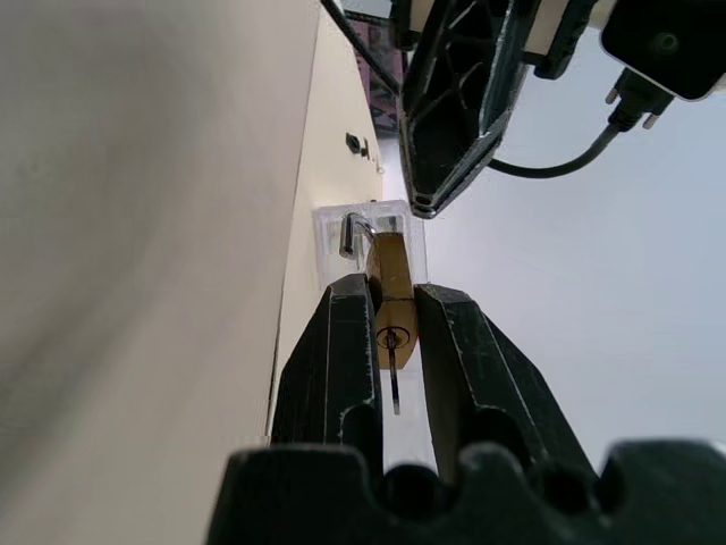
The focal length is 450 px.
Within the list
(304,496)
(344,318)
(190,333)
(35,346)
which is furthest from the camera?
(190,333)

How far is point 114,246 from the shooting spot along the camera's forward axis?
0.603ft

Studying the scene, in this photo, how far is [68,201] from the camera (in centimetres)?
16.4

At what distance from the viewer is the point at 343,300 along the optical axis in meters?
0.082

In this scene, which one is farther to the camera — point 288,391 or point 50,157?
point 50,157

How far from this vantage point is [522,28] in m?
0.113

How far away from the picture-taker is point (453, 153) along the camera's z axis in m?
0.102

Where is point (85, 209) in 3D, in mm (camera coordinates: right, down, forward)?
(-105, -24, 171)

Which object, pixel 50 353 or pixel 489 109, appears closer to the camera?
pixel 489 109

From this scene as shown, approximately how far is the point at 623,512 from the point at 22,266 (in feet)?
0.562

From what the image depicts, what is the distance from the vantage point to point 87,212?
172 millimetres

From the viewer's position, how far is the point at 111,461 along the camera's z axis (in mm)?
175

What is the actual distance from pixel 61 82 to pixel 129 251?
6.9 cm

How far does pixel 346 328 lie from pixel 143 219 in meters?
0.164

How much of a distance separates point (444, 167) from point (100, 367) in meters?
0.153

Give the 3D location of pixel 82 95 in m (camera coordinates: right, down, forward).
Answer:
(-0.108, -0.069, 0.173)

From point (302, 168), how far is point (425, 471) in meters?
0.398

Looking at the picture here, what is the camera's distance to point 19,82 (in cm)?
14.8

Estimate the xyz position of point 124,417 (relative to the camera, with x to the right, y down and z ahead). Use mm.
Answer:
(-96, 60, 183)

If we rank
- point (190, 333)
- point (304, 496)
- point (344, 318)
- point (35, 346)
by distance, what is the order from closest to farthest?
1. point (304, 496)
2. point (344, 318)
3. point (35, 346)
4. point (190, 333)

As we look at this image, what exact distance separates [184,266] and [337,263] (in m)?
0.203

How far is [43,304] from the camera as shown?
0.151 metres

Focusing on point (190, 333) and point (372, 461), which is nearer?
point (372, 461)
